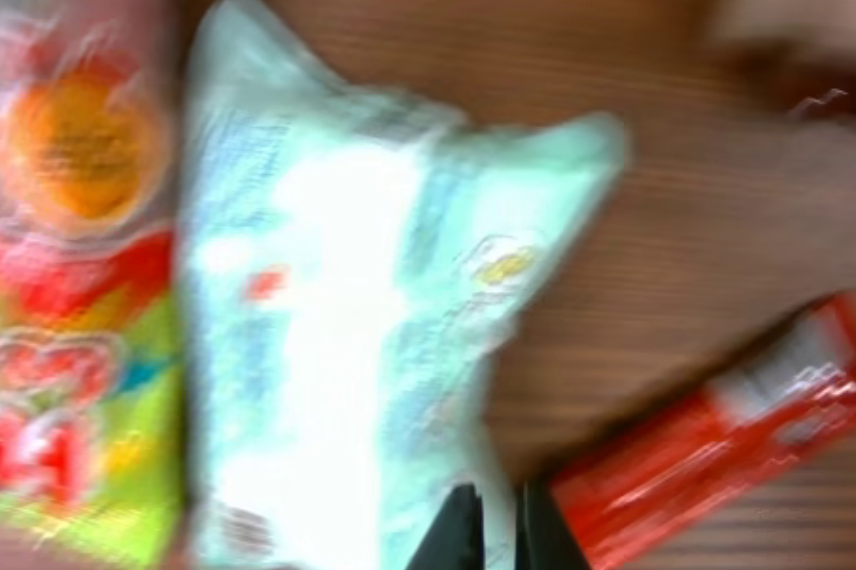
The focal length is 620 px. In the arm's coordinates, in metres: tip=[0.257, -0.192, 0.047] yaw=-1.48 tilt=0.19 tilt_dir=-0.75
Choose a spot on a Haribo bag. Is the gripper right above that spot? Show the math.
Haribo bag: pixel (38, 352)
Spot straight below the gripper: (474, 396)
Error right in the picture ≈ -0.078 m
Error up in the picture ≈ 0.018 m
Picture right, in the arm's axes = (cos(yaw), sin(yaw)) = (cos(-1.48), sin(-1.48)) = (0.091, -0.996)
Picture up, in the arm's axes = (-sin(yaw), cos(yaw)) = (0.996, 0.091)
Move = error right · picture right + error up · picture up = -0.078 · (0.091, -0.996) + 0.018 · (0.996, 0.091) = (0.011, 0.079) m
Goal = tip + move = (0.257, -0.192) + (0.011, 0.079) = (0.268, -0.113) m
Distance to move = √(0.011² + 0.079²) = 0.080 m
Lined up (within 0.02 m)? 0.080 ≥ 0.02, so no
